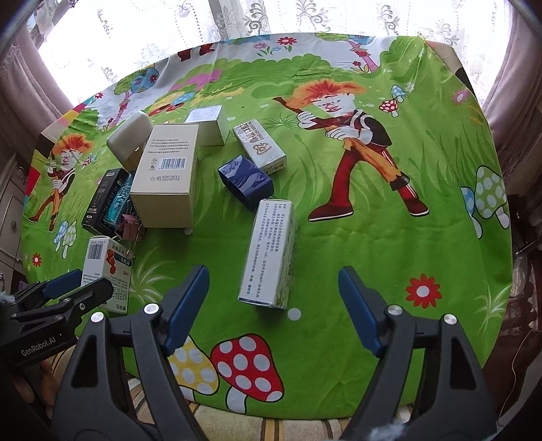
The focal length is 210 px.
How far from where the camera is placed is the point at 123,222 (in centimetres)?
16.2

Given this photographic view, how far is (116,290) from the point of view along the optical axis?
0.14m

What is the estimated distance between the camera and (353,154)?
0.20 meters

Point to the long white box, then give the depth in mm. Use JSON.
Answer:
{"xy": [269, 253], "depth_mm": 130}

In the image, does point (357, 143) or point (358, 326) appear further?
point (357, 143)

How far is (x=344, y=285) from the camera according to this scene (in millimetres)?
99

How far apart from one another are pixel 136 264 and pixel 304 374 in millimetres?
184

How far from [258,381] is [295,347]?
0.131 feet

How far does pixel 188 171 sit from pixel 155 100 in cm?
38.9

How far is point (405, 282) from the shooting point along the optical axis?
13.4 cm

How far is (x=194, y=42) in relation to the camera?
42.6 centimetres

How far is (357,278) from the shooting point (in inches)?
3.70

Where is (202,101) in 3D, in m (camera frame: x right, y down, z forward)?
(-0.129, -0.194, 0.320)

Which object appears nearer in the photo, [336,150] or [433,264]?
[433,264]

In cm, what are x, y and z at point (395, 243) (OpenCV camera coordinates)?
(10.1, 2.7, 15.2)

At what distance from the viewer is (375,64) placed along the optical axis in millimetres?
292

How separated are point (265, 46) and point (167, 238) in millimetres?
445

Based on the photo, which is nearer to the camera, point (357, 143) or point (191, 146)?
point (191, 146)
